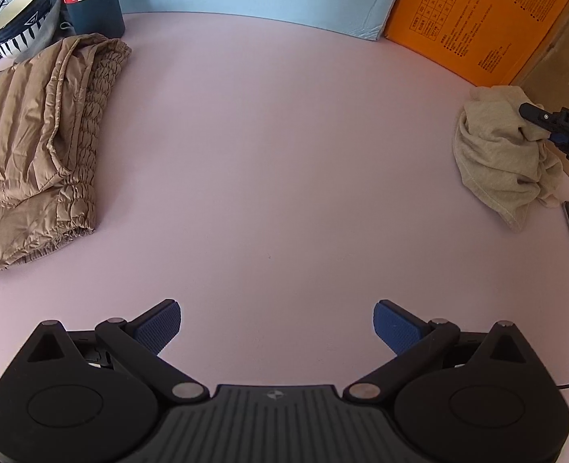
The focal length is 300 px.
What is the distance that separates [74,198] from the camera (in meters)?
0.190

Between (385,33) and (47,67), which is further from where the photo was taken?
(385,33)

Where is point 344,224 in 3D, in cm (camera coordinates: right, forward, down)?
(4.6, 22.8, -0.6)

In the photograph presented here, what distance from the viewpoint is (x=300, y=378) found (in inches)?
7.16

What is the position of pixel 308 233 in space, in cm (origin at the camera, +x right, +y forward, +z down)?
(1.8, 22.1, 0.1)

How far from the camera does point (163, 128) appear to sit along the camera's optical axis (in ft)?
0.797

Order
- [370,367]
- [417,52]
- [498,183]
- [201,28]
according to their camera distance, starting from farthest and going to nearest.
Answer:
[417,52] > [201,28] > [498,183] > [370,367]

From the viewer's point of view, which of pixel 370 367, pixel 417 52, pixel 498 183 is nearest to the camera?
pixel 370 367

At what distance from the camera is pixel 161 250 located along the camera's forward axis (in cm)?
20.4

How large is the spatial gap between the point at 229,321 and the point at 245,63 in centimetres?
25.7

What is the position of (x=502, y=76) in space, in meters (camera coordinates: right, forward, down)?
(0.316, 0.307, -0.221)

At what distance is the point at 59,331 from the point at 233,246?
14.4cm

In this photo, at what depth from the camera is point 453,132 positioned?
11.45 inches

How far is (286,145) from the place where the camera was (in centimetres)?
25.2

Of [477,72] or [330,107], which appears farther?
[477,72]

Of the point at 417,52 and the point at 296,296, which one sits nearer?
the point at 296,296

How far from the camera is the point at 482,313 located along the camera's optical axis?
21.5 cm

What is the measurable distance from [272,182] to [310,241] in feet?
0.183

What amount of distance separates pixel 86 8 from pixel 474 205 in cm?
47.4

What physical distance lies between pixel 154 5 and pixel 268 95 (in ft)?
0.813

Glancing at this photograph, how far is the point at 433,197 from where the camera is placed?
0.820ft

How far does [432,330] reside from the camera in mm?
89

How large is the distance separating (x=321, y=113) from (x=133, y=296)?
0.227 meters
